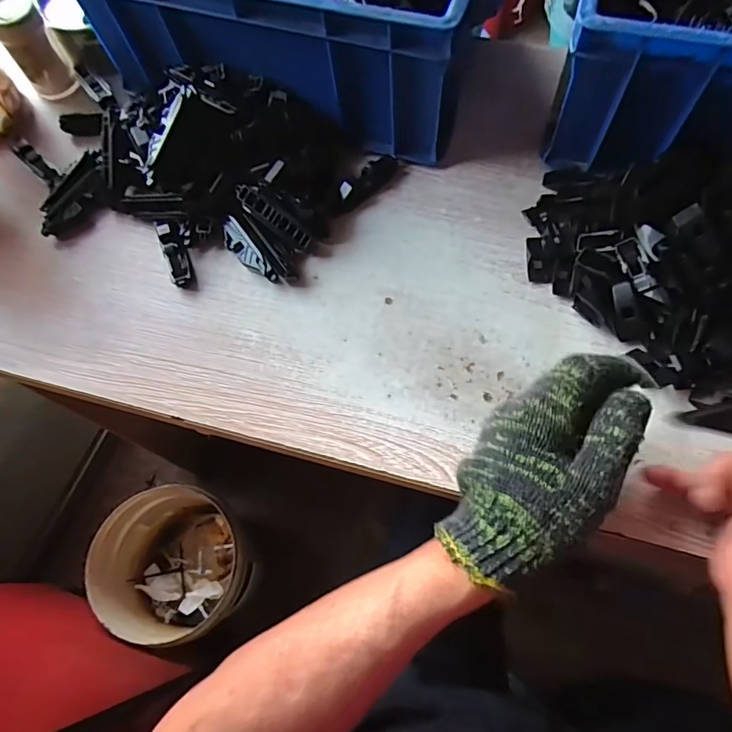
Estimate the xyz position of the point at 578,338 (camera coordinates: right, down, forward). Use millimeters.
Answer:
(167, -21, 381)

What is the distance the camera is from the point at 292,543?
1099 mm

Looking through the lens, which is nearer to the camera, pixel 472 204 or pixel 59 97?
pixel 472 204

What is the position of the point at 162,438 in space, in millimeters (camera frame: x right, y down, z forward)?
(-465, 168, 1124)

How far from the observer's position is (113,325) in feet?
1.37

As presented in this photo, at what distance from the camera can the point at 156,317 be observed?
1.370 feet

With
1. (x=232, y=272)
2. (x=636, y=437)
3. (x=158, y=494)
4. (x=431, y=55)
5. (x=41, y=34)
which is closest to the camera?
(x=636, y=437)

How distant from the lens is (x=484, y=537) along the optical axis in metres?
0.27

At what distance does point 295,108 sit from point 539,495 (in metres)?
0.37

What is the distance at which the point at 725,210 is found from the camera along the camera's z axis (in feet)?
1.13

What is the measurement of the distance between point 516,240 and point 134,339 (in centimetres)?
33.0

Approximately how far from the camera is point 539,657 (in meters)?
0.92

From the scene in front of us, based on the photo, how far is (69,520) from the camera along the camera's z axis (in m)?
1.03

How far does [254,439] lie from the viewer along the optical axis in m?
0.37

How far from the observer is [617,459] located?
25.1 centimetres

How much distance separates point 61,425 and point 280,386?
37.51 inches

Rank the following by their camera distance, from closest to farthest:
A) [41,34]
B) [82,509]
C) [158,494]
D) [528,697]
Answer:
[41,34] → [528,697] → [158,494] → [82,509]

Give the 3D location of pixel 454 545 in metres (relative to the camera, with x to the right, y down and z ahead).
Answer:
(0.052, 0.105, 0.276)

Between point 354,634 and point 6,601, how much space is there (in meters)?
0.65

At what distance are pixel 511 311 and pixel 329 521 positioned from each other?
827 mm

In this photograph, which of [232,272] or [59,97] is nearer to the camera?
[232,272]

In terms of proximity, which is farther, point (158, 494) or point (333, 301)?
point (158, 494)

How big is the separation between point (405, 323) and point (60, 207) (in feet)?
1.06
